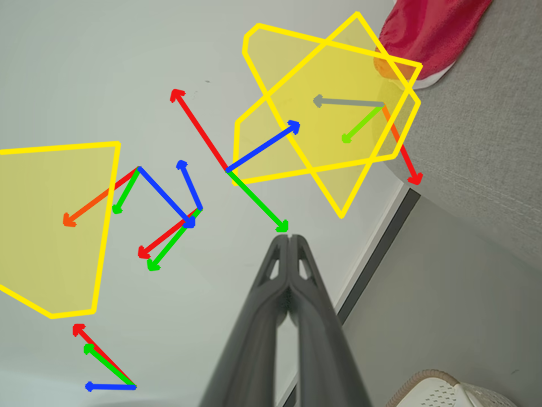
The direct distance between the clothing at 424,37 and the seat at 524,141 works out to 13.1 cm.
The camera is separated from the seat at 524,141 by 16.5 cm.
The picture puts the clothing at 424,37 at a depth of 23.8 cm.
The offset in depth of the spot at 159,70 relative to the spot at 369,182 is -10.3 cm.
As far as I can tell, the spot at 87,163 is 64.9 cm from the camera.
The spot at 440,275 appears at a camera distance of 59.2 cm.
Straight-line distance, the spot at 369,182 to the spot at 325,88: 25.0 cm.
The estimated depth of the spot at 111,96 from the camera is 60.5 cm.
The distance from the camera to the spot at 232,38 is 57.7 cm.
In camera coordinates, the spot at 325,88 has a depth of 61.5 cm.
